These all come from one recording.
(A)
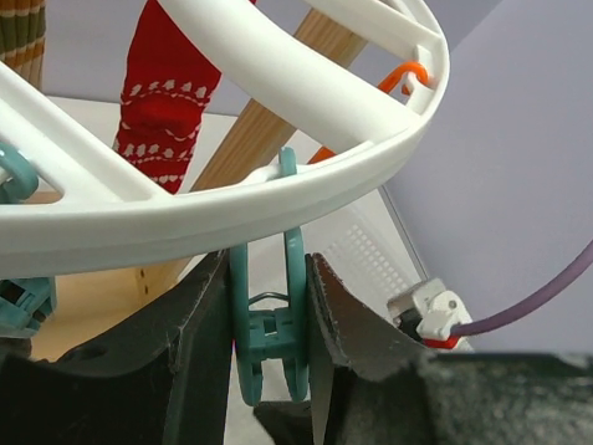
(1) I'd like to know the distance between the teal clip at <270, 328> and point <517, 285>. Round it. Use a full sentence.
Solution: The teal clip at <270, 328> and point <517, 285> are 79cm apart.
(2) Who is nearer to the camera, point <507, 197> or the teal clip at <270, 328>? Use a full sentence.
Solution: Between point <507, 197> and the teal clip at <270, 328>, the one that comes first in depth is the teal clip at <270, 328>.
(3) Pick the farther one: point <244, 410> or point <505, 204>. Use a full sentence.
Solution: Comparing point <244, 410> with point <505, 204>, the object at greater depth is point <505, 204>.
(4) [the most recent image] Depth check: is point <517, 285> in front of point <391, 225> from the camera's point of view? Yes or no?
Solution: yes
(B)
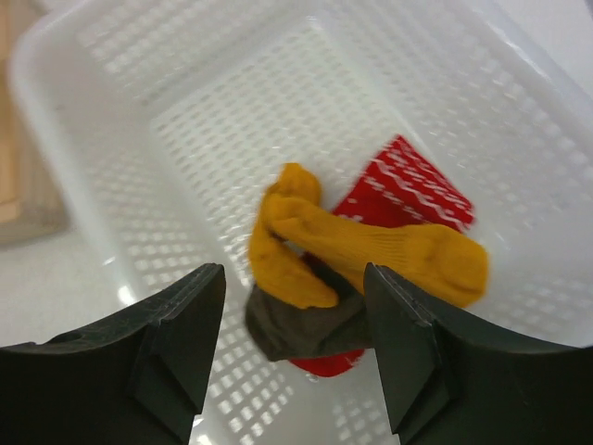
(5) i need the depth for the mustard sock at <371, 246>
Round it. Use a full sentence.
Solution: The range from the camera to the mustard sock at <371, 246> is 22cm.
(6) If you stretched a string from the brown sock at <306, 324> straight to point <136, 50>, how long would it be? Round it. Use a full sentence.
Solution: distance from the brown sock at <306, 324> to point <136, 50> is roughly 24cm
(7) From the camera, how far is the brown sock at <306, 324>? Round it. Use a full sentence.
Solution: The scene depth at the brown sock at <306, 324> is 24cm.
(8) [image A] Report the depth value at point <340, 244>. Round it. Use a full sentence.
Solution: The distance from the camera to point <340, 244> is 78cm.
